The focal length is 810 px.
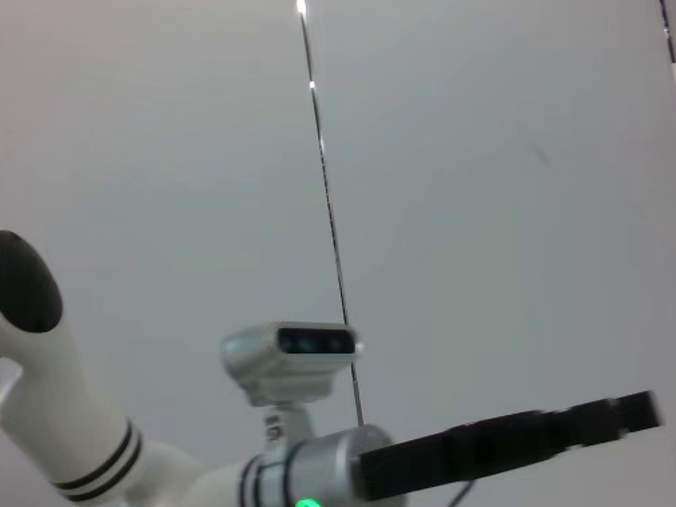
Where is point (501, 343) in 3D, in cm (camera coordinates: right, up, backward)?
(17.3, -9.5, -85.2)

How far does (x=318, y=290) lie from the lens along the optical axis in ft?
2.76

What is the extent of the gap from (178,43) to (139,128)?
0.10 m

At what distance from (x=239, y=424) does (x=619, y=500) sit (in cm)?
40.0

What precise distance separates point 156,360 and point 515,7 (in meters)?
0.55

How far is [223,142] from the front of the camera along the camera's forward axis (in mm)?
853

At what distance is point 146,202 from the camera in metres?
0.84

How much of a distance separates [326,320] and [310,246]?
0.08 metres

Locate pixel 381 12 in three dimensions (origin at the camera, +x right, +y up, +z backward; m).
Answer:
(0.048, 0.266, -0.891)

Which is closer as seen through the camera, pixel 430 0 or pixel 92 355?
pixel 92 355

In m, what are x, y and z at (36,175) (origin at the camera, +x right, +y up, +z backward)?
(-0.304, 0.079, -0.829)

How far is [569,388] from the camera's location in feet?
2.79

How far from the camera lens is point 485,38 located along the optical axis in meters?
0.90

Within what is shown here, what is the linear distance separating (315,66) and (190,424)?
1.309 feet

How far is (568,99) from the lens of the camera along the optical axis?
0.90 meters

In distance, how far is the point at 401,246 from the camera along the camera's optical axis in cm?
85.7

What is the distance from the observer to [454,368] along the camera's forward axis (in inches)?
33.23

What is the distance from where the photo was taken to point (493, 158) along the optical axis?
87.9 cm

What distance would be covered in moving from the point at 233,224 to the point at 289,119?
12.9cm
